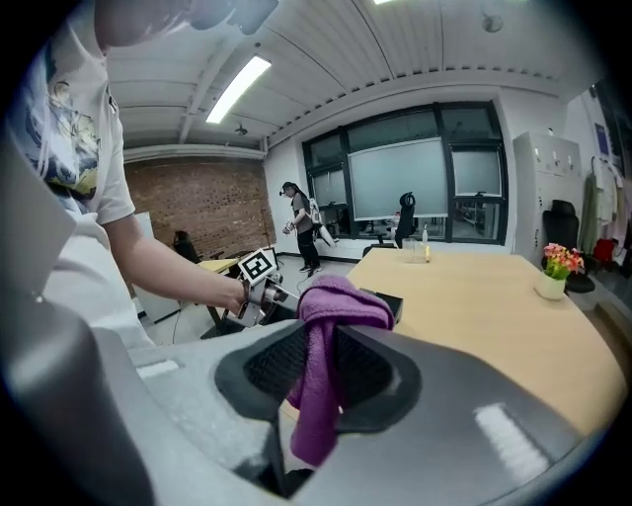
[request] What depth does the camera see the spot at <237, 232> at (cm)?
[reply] Close to 278 cm.
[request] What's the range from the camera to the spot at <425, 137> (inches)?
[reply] About 65 in from the camera.
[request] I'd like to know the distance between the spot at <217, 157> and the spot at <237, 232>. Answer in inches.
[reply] About 60 in apart.
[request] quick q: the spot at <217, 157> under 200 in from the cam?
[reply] Yes.
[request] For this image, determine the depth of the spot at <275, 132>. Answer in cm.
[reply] The depth is 252 cm.
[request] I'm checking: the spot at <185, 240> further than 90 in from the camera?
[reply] No.
